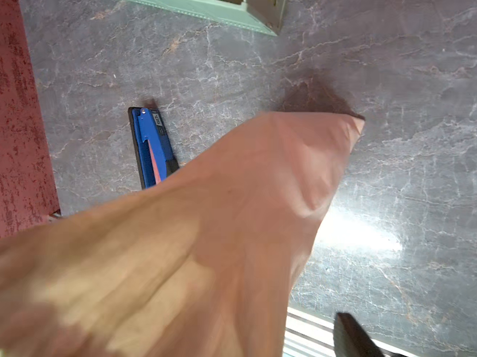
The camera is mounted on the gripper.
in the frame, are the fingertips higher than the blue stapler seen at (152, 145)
No.
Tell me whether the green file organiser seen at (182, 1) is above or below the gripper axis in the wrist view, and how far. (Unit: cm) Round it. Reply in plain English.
To line the gripper up with the green file organiser seen at (182, 1) in its own frame, it must move 14 cm up.
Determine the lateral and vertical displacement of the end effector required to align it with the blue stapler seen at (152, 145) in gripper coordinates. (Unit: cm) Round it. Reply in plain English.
Aligning the claw with the blue stapler seen at (152, 145) in gripper coordinates takes 18 cm left and 3 cm down.
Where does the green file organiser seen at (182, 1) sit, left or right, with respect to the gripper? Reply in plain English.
With the gripper as reference, the green file organiser seen at (182, 1) sits to the left.
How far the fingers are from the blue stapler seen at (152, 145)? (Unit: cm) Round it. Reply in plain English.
Distance from the fingertips to the blue stapler seen at (152, 145): 37 cm.
